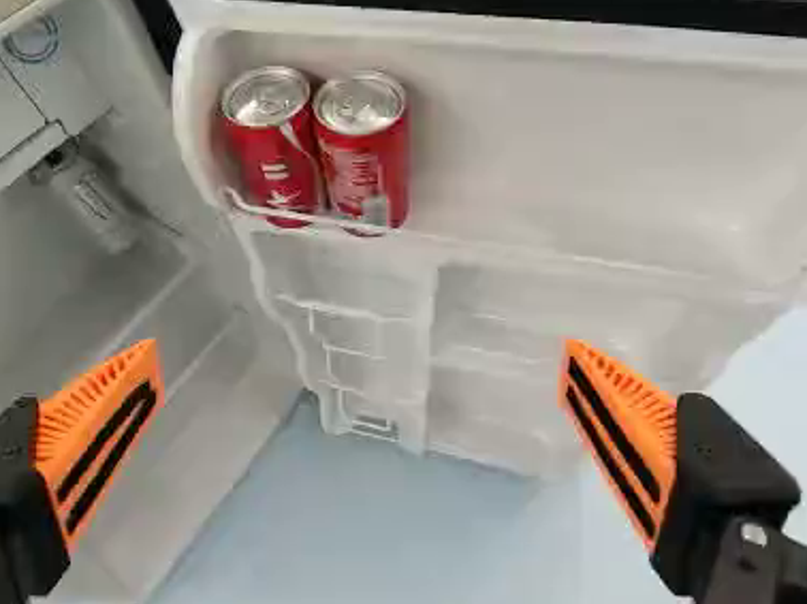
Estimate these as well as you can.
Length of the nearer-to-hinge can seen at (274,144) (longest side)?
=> around 91 millimeters
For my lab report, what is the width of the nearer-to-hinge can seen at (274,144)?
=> around 53 millimeters
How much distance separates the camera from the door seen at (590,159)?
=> around 314 millimeters
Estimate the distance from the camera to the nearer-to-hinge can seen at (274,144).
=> around 300 millimeters
